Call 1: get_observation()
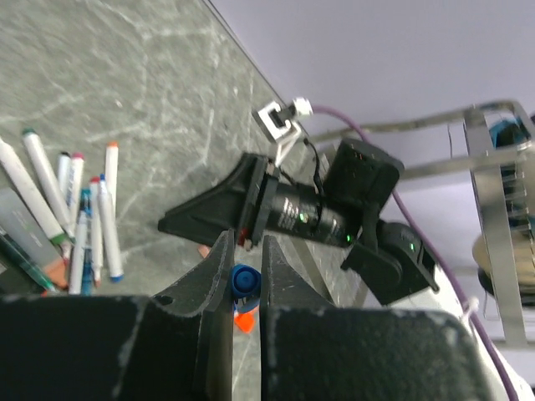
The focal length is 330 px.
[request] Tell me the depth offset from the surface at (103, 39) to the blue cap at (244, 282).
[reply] -265 millimetres.
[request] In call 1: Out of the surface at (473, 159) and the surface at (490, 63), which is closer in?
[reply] The surface at (473, 159).
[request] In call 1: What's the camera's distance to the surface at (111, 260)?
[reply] 344 millimetres.
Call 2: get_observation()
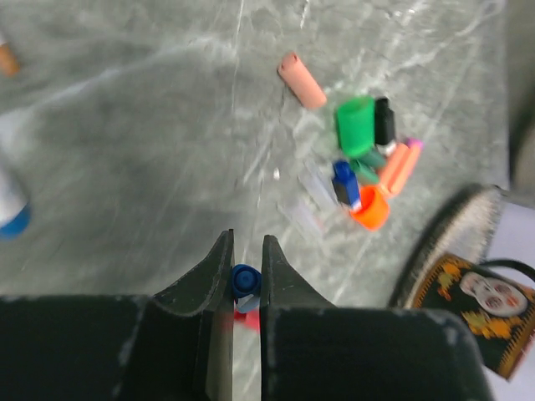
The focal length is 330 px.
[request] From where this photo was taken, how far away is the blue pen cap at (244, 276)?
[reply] 117 millimetres.
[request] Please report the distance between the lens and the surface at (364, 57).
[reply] 199 millimetres.
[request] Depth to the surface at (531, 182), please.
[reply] 426 millimetres.
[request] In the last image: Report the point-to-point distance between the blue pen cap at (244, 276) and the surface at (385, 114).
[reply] 159 millimetres.
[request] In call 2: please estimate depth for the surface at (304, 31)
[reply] 164 millimetres.
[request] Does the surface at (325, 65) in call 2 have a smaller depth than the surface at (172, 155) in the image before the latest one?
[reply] Yes.
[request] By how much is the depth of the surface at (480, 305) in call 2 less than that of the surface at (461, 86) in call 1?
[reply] 317 millimetres.
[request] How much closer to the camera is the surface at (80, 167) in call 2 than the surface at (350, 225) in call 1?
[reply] 230 millimetres.
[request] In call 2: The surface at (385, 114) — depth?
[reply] 218 millimetres.
